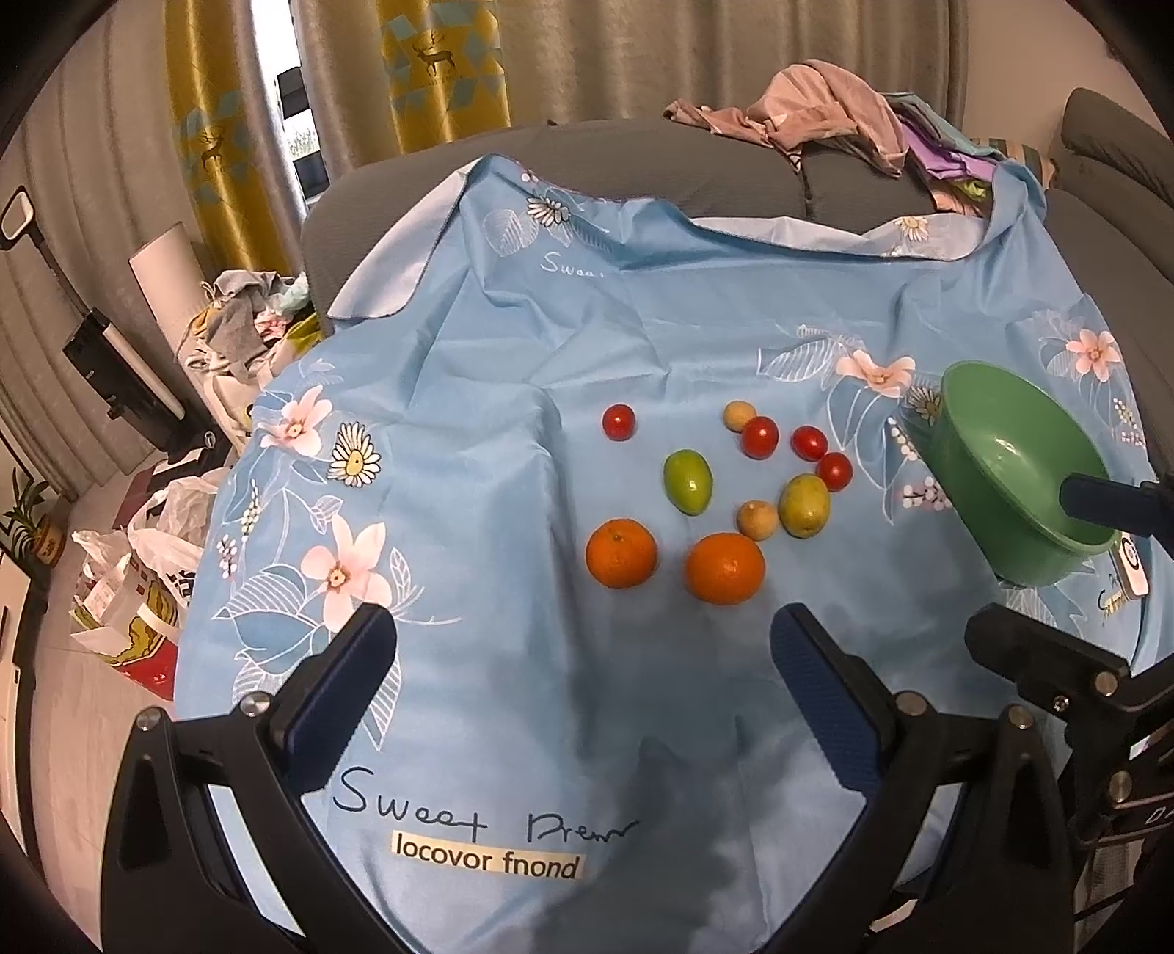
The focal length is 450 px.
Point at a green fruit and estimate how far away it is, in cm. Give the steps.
Location: (687, 472)
Opposite edges: (687, 449), (687, 514)
Size in the image = 514 − 449 = 65 px
Physical size ≈ 4.4 cm
Distance from the camera = focal length × physical size ÷ size in the image = 450 × 4.4 ÷ 65 = 30.5 cm
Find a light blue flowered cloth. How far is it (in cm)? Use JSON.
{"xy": [572, 766], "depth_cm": 19.9}
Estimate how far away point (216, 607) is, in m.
0.264
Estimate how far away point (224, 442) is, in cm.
99.7
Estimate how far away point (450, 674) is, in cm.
23.9
